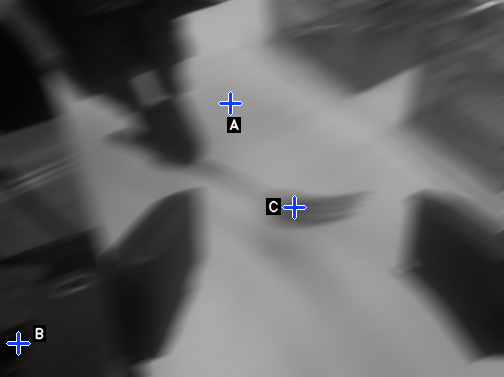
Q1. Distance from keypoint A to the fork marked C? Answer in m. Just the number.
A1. 0.139

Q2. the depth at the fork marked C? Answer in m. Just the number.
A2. 0.239

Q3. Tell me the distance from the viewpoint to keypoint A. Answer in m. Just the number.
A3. 0.328

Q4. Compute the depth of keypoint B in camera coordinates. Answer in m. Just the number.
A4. 0.252

